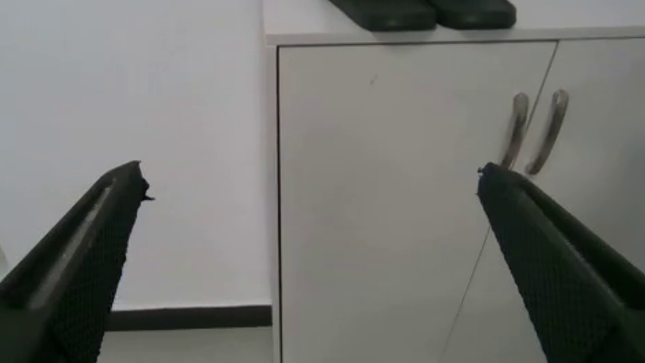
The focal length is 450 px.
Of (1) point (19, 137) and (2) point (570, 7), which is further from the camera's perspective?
(1) point (19, 137)

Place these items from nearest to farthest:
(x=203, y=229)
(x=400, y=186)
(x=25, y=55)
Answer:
1. (x=400, y=186)
2. (x=25, y=55)
3. (x=203, y=229)

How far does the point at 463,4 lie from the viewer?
13.85 inches

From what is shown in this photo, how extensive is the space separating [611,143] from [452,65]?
0.186 meters

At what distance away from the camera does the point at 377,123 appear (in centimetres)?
37.5

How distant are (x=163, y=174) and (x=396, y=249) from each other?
36.8 centimetres

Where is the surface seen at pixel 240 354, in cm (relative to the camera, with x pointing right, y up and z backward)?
(-15.7, -32.4, -81.4)

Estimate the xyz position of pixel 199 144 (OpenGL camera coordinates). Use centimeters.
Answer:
(-17.9, 5.2, -62.6)

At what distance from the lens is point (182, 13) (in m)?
0.530

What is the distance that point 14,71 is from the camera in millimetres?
531

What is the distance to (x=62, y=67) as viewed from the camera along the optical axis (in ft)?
1.770

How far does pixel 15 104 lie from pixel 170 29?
0.775ft

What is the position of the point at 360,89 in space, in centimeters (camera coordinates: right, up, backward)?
(2.8, 7.1, -35.5)

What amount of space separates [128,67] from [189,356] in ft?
1.747

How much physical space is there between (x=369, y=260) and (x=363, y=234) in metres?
0.040

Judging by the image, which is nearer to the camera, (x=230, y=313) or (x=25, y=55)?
(x=25, y=55)

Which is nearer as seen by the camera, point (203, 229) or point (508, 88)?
point (508, 88)

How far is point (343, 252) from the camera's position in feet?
1.504

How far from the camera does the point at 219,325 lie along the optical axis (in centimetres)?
84.3

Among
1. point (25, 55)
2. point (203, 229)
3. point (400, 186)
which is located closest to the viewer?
point (400, 186)

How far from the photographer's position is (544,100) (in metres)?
0.392

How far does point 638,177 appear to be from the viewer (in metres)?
0.463

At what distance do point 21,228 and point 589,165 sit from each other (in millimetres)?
766
